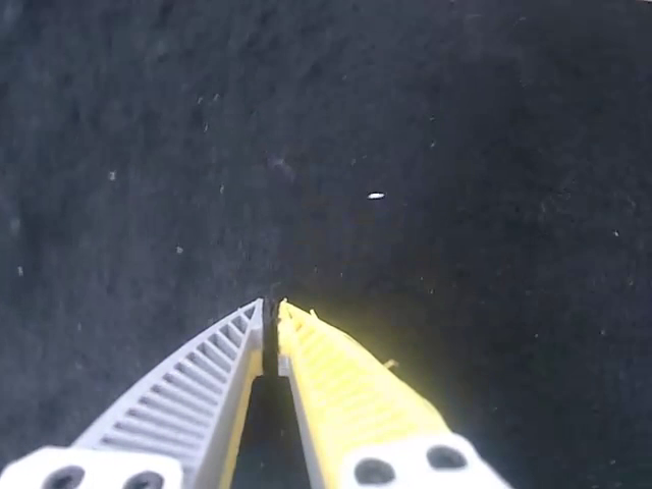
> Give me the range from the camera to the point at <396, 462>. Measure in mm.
71 millimetres
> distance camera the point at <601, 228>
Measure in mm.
144 millimetres
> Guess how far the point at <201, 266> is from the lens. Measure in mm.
132 millimetres
